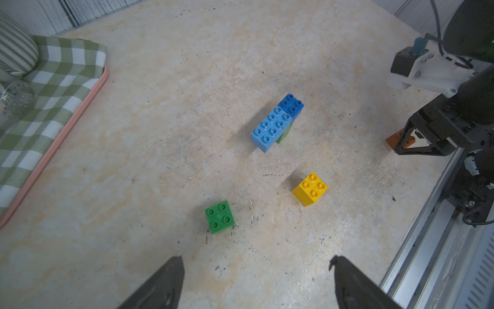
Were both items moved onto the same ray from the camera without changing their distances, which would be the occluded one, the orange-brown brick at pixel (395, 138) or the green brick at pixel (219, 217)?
the orange-brown brick

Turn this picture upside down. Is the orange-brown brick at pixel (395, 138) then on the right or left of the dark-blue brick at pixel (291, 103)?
left

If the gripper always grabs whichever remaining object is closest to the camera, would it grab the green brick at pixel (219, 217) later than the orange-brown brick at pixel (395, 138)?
no

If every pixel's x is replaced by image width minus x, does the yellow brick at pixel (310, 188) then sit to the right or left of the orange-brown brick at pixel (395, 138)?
right

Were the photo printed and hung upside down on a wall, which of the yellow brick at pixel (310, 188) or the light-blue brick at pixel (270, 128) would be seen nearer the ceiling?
the yellow brick

